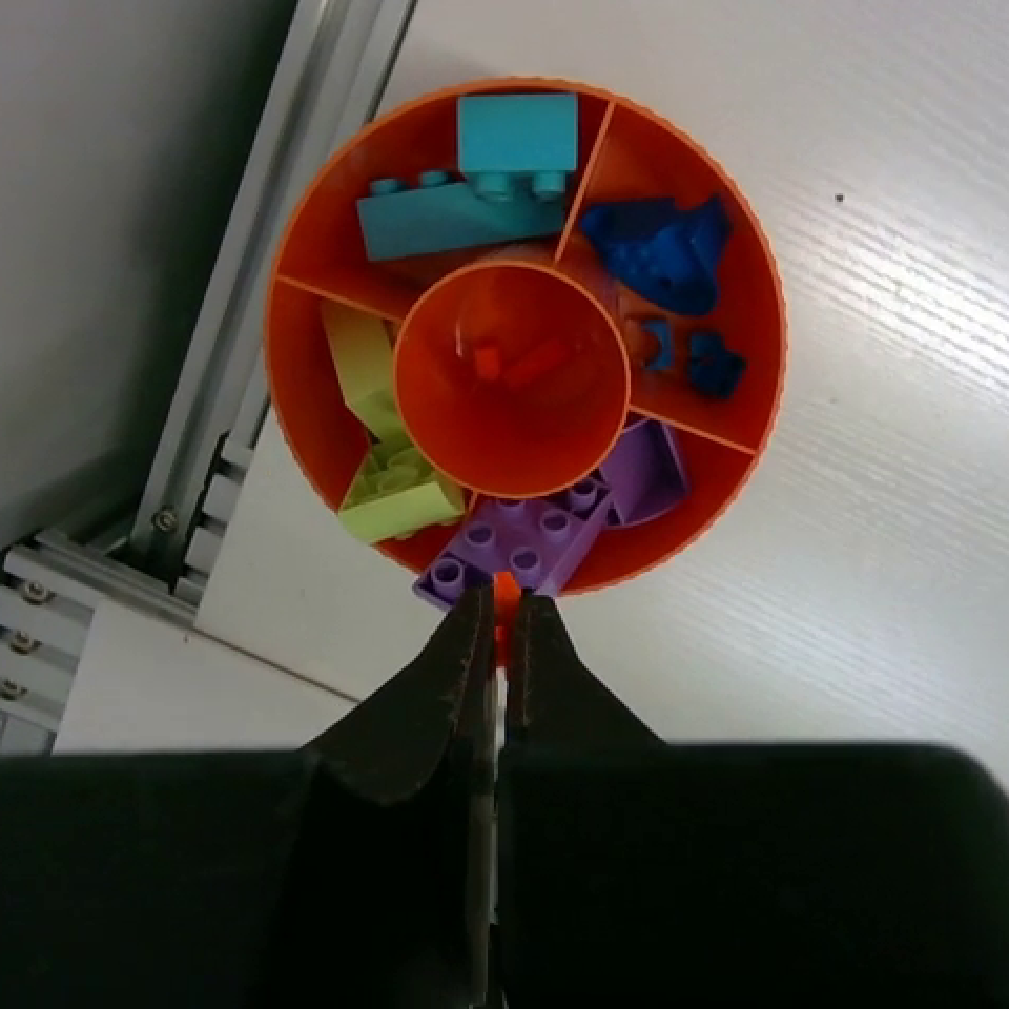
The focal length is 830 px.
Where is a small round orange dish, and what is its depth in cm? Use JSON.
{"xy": [520, 356], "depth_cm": 28.9}
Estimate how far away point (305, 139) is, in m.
0.338
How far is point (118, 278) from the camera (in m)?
0.368
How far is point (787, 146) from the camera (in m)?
0.293
